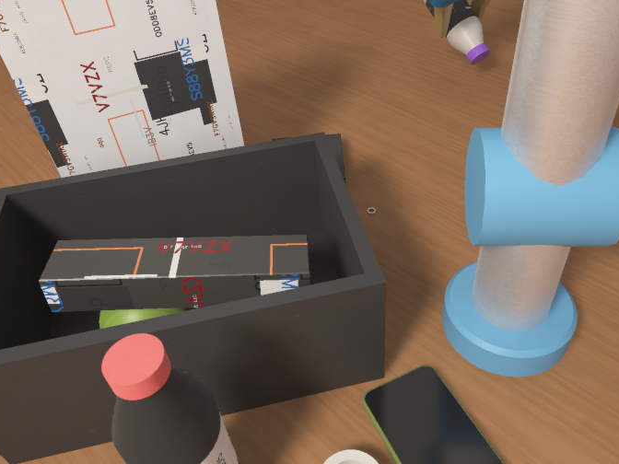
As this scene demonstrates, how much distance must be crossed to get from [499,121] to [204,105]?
1.348 feet

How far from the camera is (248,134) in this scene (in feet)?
2.454

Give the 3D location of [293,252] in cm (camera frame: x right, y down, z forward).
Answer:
(-1.2, 1.6, 41.7)

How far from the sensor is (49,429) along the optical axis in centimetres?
40.5

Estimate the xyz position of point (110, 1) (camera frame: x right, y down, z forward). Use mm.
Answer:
(-159, -185, 439)

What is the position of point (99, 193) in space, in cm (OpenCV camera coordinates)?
(-19.2, -3.5, 50.1)

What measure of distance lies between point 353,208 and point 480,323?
0.142 m

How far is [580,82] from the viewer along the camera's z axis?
0.286 metres

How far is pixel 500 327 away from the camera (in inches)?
17.08

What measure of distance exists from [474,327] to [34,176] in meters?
0.586

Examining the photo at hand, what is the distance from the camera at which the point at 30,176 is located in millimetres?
716

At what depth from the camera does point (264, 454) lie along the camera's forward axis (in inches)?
16.24

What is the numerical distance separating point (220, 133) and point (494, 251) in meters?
0.299

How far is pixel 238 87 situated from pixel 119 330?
0.572 m

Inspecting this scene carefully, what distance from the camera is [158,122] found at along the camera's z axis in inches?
20.39

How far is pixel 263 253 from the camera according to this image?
16.36 inches

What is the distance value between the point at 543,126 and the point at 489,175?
0.141 ft

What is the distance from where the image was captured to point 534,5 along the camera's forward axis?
0.925 feet
